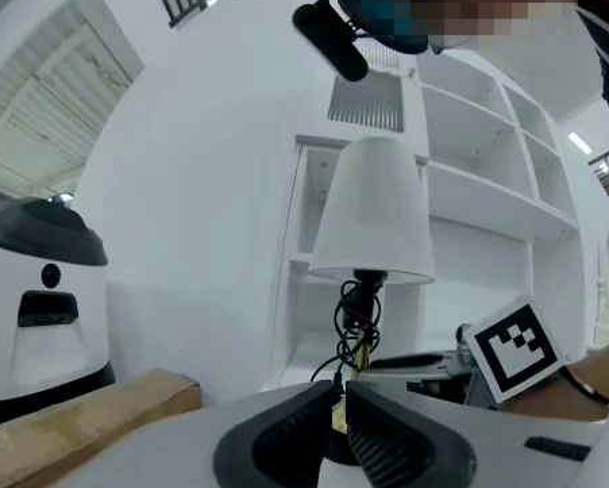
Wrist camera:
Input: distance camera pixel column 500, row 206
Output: Pixel column 500, row 206 sits about 402 millimetres away.
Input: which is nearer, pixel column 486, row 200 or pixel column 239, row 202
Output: I'd say pixel column 486, row 200.
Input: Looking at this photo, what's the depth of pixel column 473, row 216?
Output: The camera is 497 millimetres from pixel column 473, row 216.
